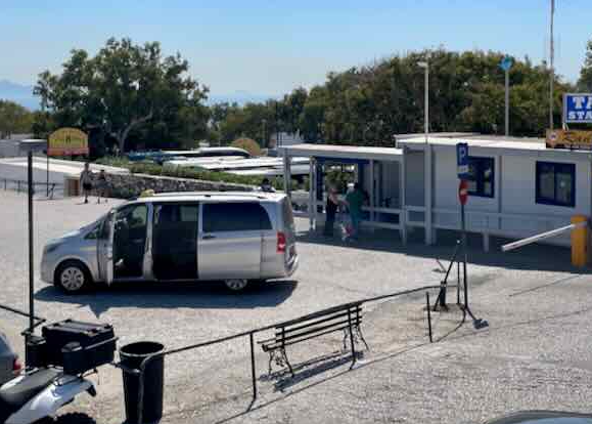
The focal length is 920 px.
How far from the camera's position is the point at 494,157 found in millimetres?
21499

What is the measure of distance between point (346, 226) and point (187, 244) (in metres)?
7.55

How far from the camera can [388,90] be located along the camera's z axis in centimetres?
4694

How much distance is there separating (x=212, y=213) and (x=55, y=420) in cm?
846

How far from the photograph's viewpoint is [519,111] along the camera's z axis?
42501 millimetres

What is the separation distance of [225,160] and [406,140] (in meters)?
28.8

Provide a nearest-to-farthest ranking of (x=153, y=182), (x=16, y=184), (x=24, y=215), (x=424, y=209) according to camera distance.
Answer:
(x=424, y=209)
(x=24, y=215)
(x=153, y=182)
(x=16, y=184)

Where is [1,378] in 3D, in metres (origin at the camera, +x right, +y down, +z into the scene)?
(-2.94, 1.66, 9.30)

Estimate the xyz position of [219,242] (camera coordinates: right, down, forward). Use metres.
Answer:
(-1.35, 0.53, 16.28)

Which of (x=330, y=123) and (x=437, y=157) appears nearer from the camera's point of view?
(x=437, y=157)

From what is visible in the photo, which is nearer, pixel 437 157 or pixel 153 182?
pixel 437 157

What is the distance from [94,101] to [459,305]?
65.6 metres

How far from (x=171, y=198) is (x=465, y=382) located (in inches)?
306

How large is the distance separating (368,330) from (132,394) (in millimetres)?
5013

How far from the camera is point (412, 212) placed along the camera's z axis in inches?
922

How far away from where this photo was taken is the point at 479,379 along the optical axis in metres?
10.5

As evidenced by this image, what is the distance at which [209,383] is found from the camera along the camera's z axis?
35.8 feet

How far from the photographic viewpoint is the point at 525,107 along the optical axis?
42.6 metres

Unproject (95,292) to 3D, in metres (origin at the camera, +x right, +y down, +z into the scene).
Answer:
(-3.64, 1.45, 16.83)

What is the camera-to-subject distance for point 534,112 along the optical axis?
140 ft

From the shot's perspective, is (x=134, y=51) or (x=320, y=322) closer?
(x=320, y=322)

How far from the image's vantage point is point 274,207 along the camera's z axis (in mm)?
16405

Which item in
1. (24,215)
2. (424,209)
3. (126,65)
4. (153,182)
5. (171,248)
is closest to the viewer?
(171,248)
